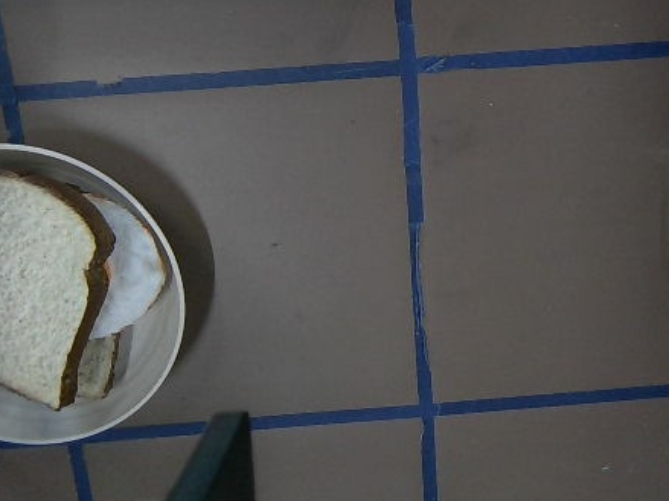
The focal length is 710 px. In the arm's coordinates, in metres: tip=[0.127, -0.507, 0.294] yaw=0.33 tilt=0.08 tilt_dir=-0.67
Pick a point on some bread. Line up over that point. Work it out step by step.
Bread: at (12, 299)
Spot straight below the gripper: (410, 180)
Error right in the image ≈ -0.237 m
Error up in the image ≈ -0.058 m
Image right, in the arm's axes = (cos(yaw), sin(yaw)) = (cos(0.33), sin(0.33)) = (0.946, 0.324)
Image up, in the arm's axes = (-sin(yaw), cos(yaw)) = (-0.324, 0.946)
Move = error right · image right + error up · image up = -0.237 · (0.946, 0.324) + (-0.058) · (-0.324, 0.946) = (-0.205, -0.132) m
Goal = tip + move = (0.127, -0.507) + (-0.205, -0.132) = (-0.078, -0.639) m
Distance to move = √((-0.205)² + (-0.132)²) = 0.244 m
Lined up before moving (within 0.02 m)? 0.244 ≥ 0.02, so no
